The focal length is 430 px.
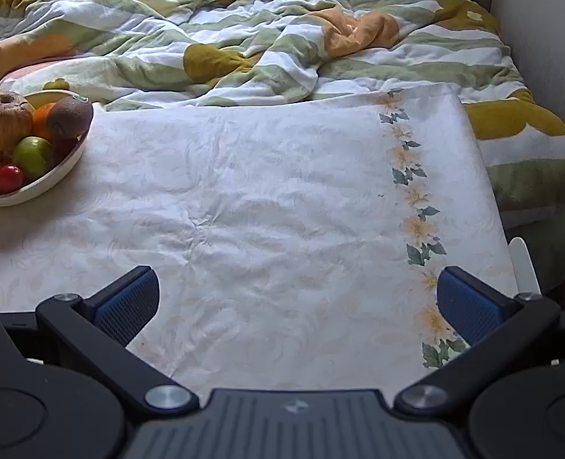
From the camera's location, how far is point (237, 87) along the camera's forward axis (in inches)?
29.44

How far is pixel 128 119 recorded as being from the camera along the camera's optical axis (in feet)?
1.63

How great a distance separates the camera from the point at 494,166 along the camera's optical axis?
0.59 meters

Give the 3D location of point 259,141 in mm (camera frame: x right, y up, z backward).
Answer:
(-24, 95, -465)

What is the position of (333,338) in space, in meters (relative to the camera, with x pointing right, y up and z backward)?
(0.038, -0.084, -0.327)

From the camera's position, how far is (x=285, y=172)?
43.6 centimetres

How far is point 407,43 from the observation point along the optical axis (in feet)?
2.99

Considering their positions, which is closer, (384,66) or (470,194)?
(470,194)

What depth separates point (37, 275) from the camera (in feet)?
1.19

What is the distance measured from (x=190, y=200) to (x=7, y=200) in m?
0.20

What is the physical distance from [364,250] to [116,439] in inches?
13.38

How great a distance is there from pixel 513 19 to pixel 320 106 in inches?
37.88

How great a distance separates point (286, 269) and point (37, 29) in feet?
3.05

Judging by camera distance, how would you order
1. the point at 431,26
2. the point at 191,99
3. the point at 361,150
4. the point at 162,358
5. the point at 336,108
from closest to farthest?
the point at 162,358 → the point at 361,150 → the point at 336,108 → the point at 191,99 → the point at 431,26

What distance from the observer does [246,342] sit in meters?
0.33

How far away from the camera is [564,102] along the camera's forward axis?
87.2 centimetres

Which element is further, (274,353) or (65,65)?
(65,65)

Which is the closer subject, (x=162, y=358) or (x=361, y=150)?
(x=162, y=358)

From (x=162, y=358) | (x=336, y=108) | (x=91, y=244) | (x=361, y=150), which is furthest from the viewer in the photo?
(x=336, y=108)

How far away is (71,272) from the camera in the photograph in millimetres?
366

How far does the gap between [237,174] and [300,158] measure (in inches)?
2.68

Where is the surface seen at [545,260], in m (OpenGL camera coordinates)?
(0.448, -0.067, -0.653)

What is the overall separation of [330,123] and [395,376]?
0.961 feet
